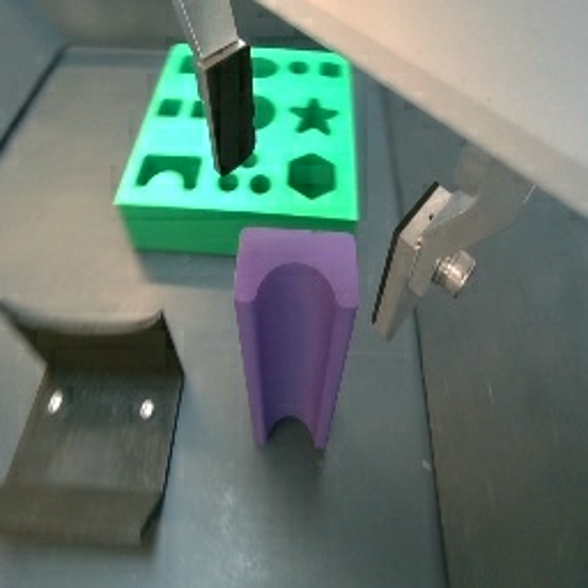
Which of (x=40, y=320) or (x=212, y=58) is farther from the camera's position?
(x=40, y=320)

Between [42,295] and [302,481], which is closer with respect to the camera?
[302,481]

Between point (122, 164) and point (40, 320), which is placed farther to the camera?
point (122, 164)

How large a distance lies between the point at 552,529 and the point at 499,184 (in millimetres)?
203

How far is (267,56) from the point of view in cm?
45.9

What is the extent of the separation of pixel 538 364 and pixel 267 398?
0.185 meters

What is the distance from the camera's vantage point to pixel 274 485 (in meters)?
0.273

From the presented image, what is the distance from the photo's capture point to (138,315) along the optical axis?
0.339 metres

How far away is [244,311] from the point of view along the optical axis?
17.0cm

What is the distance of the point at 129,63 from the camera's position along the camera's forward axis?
1.771ft

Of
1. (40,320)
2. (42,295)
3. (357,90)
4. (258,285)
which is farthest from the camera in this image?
(357,90)

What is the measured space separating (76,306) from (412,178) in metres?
0.364

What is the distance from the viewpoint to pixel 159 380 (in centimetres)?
30.2

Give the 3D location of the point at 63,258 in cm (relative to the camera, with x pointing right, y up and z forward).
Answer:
(-23.3, 2.8, 36.9)

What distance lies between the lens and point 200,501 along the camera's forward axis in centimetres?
26.7

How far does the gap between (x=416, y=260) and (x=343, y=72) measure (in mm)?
386

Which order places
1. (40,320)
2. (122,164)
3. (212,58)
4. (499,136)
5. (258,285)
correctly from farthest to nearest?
1. (122,164)
2. (40,320)
3. (258,285)
4. (212,58)
5. (499,136)

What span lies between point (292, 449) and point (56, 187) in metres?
0.357

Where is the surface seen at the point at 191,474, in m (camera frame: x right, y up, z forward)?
(-0.074, -0.105, 0.276)

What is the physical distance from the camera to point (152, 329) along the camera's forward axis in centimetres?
25.7

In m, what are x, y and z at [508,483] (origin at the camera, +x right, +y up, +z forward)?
(0.144, -0.093, 0.231)

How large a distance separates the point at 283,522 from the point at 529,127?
0.252m

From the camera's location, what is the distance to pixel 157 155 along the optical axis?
36.8cm
